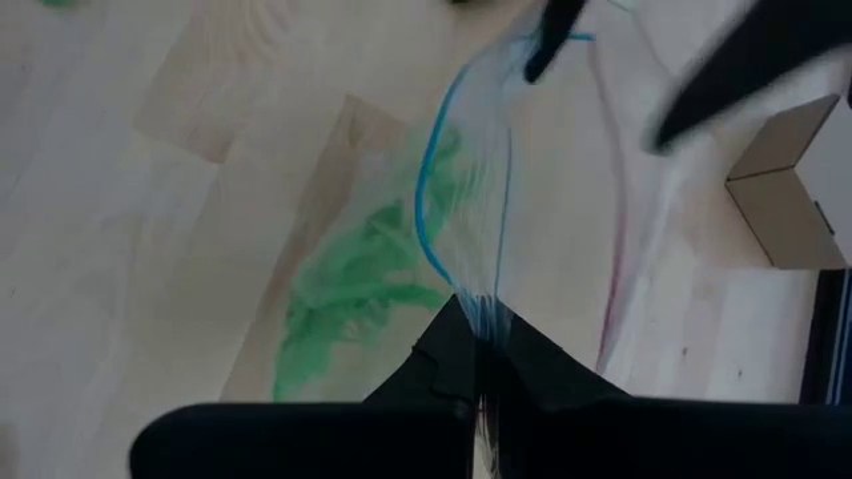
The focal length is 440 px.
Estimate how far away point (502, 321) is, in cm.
8.7
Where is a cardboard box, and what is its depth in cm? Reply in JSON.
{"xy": [791, 173], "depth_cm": 32.5}
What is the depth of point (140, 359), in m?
0.198
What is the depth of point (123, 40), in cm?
20.3
